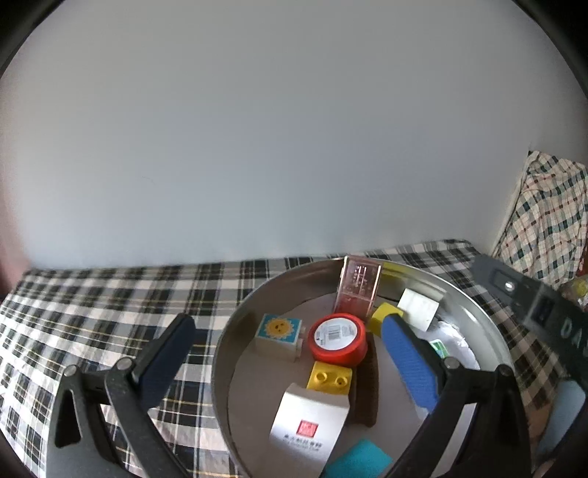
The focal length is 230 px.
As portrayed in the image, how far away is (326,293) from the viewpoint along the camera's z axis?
27.8 centimetres

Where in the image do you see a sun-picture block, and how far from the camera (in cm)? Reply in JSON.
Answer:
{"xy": [279, 331], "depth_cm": 20.6}

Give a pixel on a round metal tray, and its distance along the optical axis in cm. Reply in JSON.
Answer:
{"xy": [235, 324], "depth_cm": 18.4}

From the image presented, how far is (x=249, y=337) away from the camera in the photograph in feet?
0.709

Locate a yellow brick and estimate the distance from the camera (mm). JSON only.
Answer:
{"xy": [330, 379], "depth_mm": 150}

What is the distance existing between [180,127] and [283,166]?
0.526 feet

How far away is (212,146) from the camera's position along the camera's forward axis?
10.79 inches

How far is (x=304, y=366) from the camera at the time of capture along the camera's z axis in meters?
0.203

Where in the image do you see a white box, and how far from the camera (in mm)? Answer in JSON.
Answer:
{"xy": [309, 423], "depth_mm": 104}

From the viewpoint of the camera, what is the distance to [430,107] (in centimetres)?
25.8

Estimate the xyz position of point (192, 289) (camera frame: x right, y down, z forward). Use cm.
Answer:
(-13.9, 5.5, 30.8)

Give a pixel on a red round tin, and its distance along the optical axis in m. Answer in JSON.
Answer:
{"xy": [337, 338], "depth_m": 0.188}

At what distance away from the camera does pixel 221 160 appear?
0.940 feet

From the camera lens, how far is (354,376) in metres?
0.174

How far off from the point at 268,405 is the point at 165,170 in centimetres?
32.3

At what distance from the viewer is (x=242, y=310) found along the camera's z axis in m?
0.192

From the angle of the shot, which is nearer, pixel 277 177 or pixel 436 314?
pixel 436 314

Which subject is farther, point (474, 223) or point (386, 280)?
point (474, 223)

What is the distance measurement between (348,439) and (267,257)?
29.6 centimetres

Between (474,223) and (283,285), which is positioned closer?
(283,285)

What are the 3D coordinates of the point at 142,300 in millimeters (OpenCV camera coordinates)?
(-216, 72, 280)

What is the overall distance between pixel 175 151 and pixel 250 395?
1.035 feet

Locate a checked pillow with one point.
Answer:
(544, 217)
